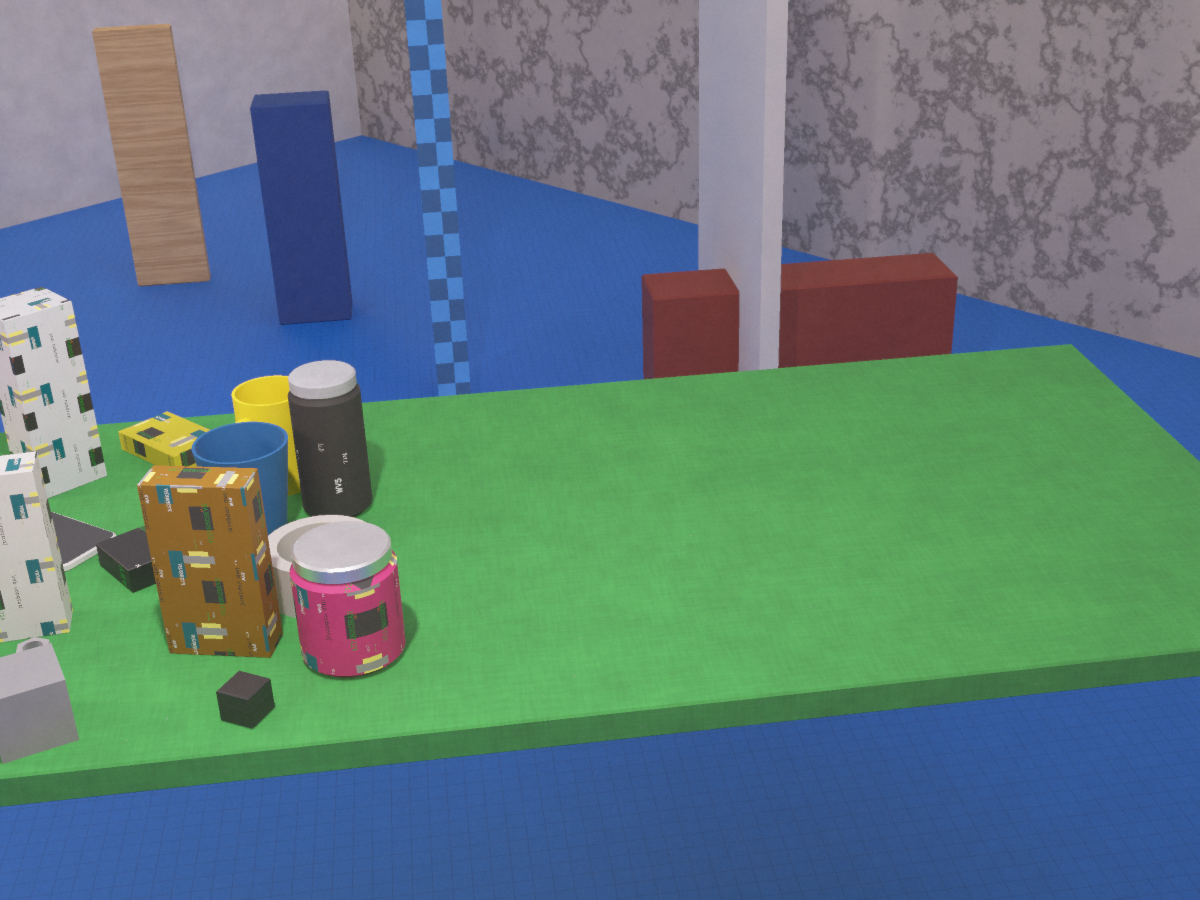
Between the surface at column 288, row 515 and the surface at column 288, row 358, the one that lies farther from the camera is the surface at column 288, row 358.
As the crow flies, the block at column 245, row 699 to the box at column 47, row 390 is 50 centimetres.
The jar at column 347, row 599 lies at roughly 118 centimetres from the camera.
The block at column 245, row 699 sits 115 centimetres from the camera.
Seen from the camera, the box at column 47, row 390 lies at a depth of 148 centimetres.
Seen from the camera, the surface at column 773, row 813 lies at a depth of 198 centimetres.
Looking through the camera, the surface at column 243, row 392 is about 151 centimetres away.
